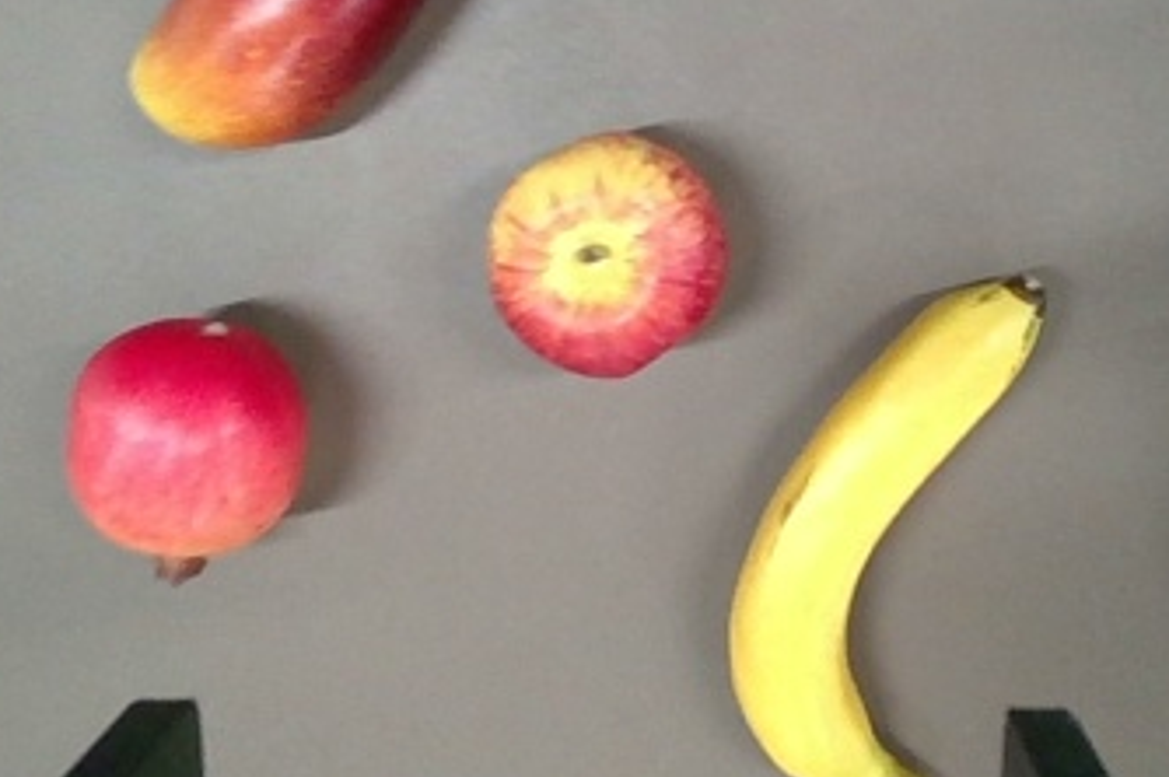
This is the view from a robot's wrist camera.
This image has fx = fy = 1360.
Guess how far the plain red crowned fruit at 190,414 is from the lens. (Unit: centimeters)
The range from the camera to the plain red crowned fruit at 190,414 is 42.0 cm.
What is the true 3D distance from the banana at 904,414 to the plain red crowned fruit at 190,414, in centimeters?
Measured in 3D, the distance from the banana at 904,414 to the plain red crowned fruit at 190,414 is 22.2 cm.
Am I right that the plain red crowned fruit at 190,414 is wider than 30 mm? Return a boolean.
true
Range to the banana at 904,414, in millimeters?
The banana at 904,414 appears at a camera distance of 424 mm.
